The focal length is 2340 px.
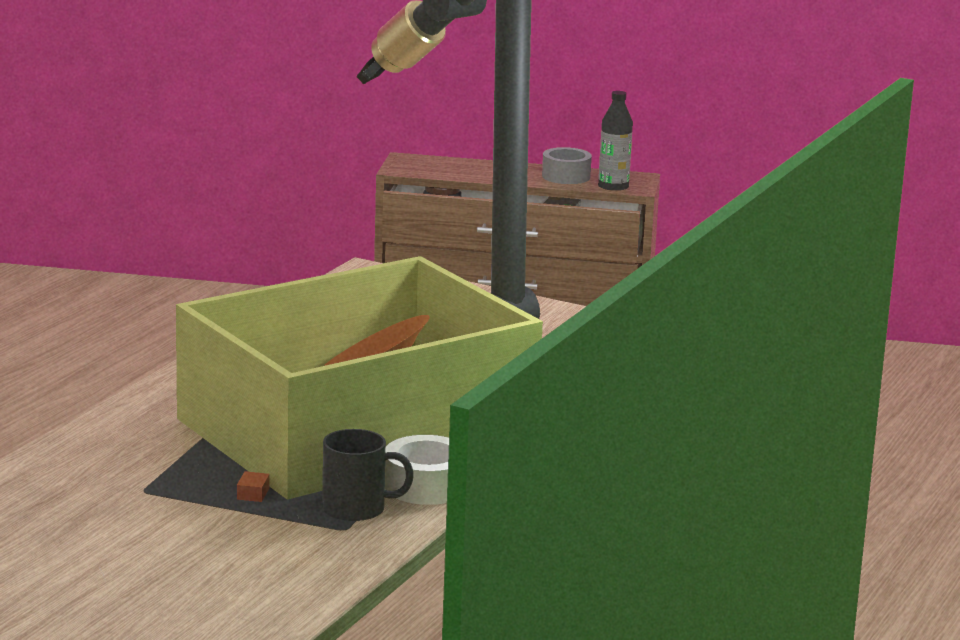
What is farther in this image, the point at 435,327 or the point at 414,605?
the point at 414,605

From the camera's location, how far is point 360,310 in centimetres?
335.1

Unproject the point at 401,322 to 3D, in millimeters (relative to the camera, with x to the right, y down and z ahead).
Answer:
(-112, 4, 3326)

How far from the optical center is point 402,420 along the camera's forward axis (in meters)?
3.083

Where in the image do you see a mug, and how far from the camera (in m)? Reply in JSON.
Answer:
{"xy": [358, 474], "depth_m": 2.940}

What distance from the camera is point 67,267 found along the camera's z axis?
6096 millimetres

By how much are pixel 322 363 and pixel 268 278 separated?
8.881ft

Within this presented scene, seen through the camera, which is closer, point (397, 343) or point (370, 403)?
point (370, 403)

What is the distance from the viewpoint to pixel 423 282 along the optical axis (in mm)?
3381

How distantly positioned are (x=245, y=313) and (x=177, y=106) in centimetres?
274.5

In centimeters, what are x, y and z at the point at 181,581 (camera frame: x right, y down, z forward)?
(-35.7, 31.3, 279.6)

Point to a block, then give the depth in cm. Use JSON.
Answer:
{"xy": [253, 486], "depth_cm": 299.8}

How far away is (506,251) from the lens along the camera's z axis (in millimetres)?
3355

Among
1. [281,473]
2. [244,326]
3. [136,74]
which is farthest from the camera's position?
[136,74]

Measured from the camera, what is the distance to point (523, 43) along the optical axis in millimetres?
3257

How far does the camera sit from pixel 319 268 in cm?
599.4

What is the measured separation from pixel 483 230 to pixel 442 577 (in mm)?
707

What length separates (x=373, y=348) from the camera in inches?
130.63

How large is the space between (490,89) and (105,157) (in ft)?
3.338
